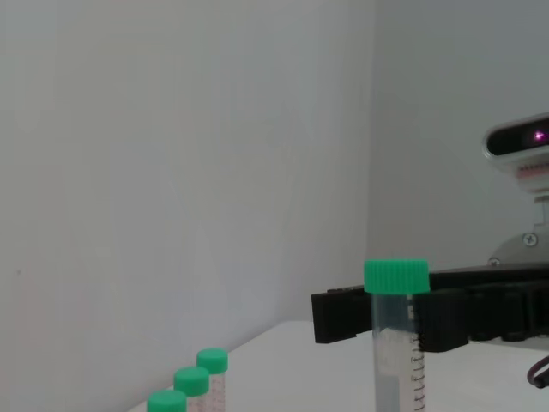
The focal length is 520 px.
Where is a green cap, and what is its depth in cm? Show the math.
Pixel: (214, 360)
Endpoints: (196, 361), (227, 361)
Size in the image = 227 - 196 = 31 px
Physical size: about 2.2 cm
Depth = focal length * physical size / size in the image = 520 * 2.2 / 31 = 36.9 cm
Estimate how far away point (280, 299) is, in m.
0.843
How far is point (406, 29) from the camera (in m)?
1.064
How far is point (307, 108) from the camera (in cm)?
89.1
